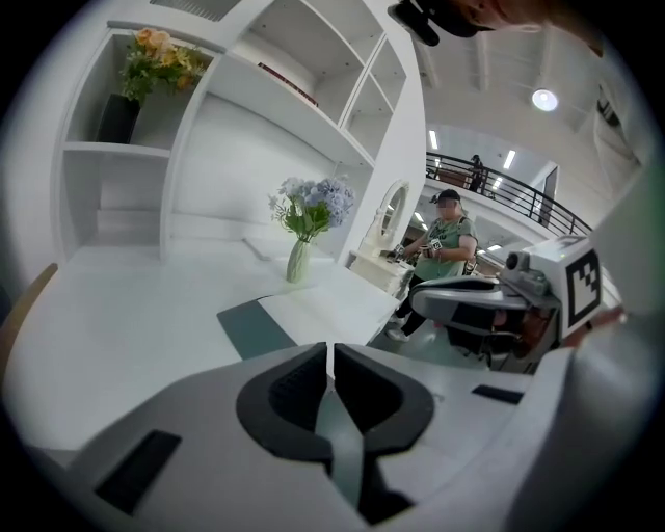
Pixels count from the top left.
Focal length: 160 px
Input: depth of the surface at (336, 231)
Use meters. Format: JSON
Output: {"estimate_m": 0.828}
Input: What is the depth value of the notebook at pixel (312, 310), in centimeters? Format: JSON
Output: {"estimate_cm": 35.2}
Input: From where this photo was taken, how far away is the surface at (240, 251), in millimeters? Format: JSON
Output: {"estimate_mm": 512}
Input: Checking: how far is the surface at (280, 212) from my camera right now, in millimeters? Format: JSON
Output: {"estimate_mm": 399}
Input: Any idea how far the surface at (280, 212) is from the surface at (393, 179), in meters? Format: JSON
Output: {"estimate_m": 1.391}
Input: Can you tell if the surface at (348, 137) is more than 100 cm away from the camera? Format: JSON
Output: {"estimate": false}
